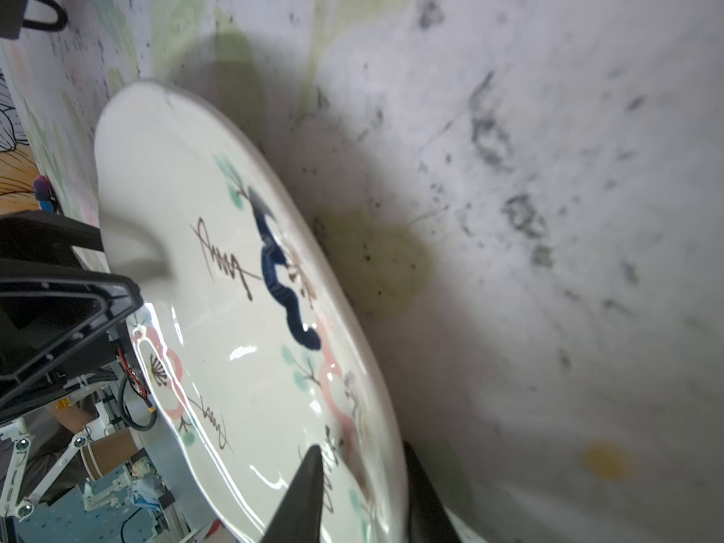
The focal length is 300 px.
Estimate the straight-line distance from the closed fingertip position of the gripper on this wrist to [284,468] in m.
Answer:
0.057

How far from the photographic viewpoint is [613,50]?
0.042m

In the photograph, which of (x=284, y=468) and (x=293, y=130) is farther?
(x=284, y=468)

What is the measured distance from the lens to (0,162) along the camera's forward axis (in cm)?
48.0

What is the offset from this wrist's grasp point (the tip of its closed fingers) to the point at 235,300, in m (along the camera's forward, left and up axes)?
(0.021, 0.045, 0.045)

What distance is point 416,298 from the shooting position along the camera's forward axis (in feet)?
0.241

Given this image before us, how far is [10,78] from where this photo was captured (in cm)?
38.0

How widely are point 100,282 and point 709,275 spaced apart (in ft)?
0.594

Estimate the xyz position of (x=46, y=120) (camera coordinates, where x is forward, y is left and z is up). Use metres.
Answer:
(0.312, 0.320, 0.144)

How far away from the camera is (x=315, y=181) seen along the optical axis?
0.276 ft

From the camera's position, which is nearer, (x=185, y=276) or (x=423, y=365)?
(x=423, y=365)

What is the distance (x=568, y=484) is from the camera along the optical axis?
0.201ft

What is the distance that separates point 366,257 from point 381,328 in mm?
19

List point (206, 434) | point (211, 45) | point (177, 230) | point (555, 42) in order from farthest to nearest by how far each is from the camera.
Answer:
point (206, 434) > point (177, 230) > point (211, 45) > point (555, 42)

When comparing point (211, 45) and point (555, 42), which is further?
point (211, 45)

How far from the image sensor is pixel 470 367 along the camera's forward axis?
0.069 metres

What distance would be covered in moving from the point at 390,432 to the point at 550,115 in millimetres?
63

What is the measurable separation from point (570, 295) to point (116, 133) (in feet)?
0.481

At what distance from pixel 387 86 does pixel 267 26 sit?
0.135 feet

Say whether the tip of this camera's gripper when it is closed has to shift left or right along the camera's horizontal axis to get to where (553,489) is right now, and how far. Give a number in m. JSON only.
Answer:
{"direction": "right", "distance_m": 0.044}

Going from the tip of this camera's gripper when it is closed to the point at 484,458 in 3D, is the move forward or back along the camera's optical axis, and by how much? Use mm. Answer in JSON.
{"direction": "back", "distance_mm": 18}

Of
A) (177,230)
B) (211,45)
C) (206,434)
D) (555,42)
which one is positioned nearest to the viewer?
(555,42)

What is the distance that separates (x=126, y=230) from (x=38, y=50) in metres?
0.217

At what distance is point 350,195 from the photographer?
0.254 ft

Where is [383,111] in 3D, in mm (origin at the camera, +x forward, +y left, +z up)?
(66, -4, 31)

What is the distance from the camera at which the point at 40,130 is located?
1.164 ft

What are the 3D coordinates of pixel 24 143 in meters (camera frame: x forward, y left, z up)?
(0.494, 0.545, 0.194)
